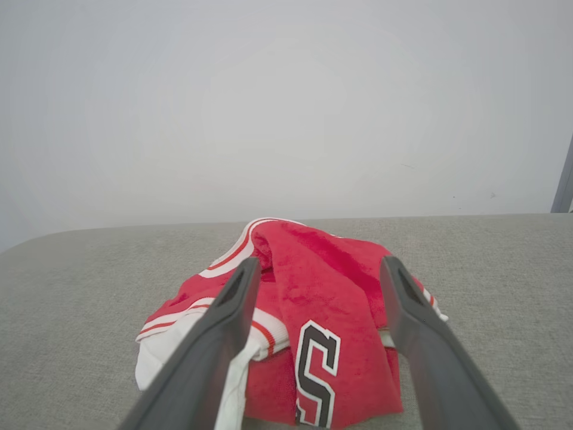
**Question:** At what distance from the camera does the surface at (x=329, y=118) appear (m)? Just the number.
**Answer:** 0.458

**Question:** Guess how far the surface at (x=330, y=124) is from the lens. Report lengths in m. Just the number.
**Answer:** 0.461

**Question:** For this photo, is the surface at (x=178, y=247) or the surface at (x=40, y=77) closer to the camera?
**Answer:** surface at (x=178, y=247)

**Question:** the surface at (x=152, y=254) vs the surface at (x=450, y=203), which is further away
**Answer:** surface at (x=450, y=203)

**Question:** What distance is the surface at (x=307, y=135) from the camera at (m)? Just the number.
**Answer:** 0.476

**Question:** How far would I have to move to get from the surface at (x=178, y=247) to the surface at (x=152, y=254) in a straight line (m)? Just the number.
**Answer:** 0.033

